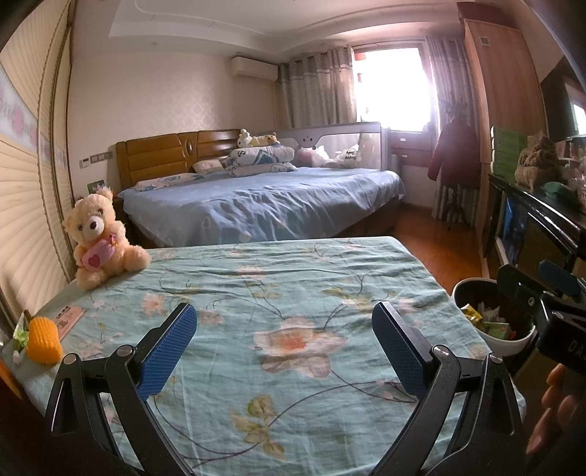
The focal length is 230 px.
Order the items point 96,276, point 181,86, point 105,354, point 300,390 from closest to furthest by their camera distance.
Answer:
point 300,390 < point 105,354 < point 96,276 < point 181,86

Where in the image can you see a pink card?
[71,317]

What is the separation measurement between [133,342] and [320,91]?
338.8cm

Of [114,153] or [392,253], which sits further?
[114,153]

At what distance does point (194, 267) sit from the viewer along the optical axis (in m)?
0.451

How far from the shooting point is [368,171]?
1.707 m

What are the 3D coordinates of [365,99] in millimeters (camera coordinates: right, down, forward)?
(1113, -1885, 2456)

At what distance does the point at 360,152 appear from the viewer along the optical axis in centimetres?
197.4

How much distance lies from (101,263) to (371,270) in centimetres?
55.1

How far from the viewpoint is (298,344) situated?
0.829 feet

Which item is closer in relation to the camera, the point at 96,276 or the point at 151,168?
the point at 96,276

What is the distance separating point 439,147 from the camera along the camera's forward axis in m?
1.625

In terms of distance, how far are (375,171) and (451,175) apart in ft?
2.820

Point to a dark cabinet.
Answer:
[542, 223]

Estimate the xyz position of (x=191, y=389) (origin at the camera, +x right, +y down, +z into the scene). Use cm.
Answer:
(-9.7, 15.8, 19.0)

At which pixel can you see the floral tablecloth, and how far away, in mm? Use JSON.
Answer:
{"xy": [293, 271], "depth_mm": 415}

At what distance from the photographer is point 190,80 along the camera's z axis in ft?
7.176

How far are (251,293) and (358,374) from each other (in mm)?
214

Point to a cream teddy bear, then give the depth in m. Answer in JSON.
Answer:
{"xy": [99, 238], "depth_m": 0.368}

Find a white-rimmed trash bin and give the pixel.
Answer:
(506, 345)

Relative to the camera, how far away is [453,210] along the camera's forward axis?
1938 millimetres

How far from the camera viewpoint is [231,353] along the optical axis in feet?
0.795

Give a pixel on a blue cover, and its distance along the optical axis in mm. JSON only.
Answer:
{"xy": [264, 205], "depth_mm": 735}
